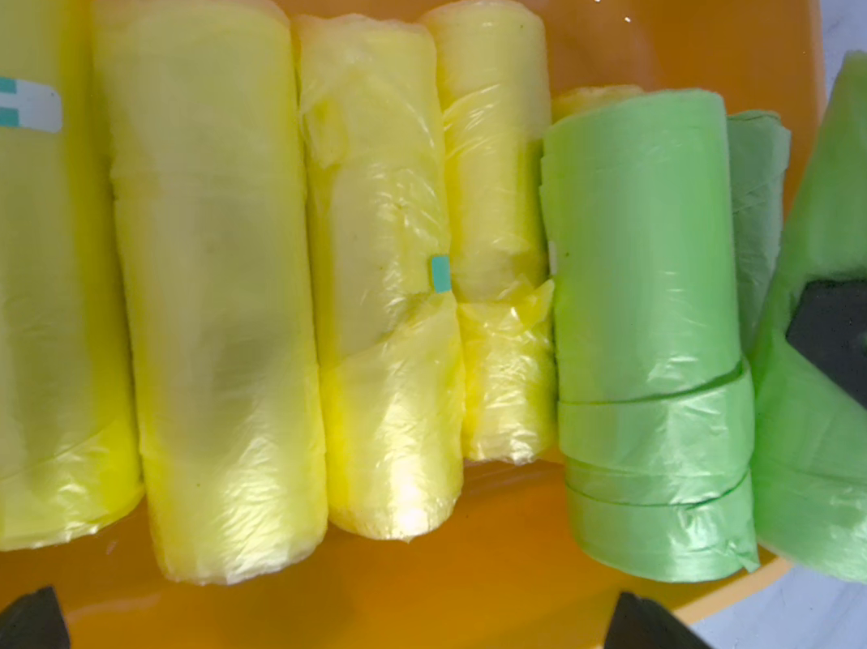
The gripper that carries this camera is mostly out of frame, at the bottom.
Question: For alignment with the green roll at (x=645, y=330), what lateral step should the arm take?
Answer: 7.3 centimeters right

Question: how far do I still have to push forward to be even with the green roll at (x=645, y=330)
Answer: 6.1 centimeters

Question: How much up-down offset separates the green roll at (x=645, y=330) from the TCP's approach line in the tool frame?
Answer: 2.3 centimeters up

